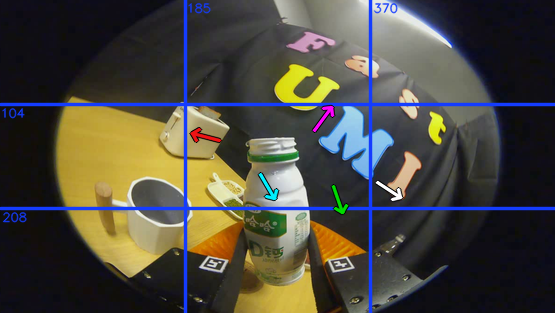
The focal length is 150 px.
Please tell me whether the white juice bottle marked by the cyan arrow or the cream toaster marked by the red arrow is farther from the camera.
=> the cream toaster
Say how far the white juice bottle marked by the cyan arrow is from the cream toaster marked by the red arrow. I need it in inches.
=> about 27.2 inches
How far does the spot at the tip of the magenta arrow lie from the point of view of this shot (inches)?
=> about 32.5 inches
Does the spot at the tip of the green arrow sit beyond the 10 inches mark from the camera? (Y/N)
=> Y
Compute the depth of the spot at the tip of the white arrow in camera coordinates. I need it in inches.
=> about 26.1 inches
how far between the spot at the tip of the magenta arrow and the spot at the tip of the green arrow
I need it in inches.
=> about 27.5 inches
